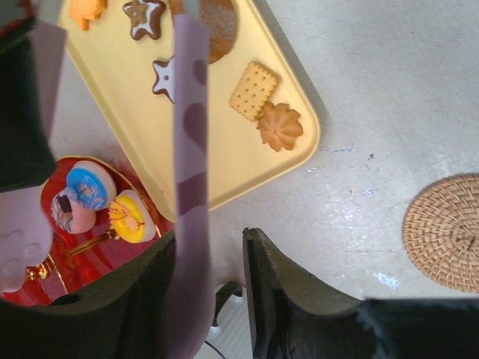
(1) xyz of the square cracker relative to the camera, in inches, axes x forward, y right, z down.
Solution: (11.4, 0.9, -3.4)
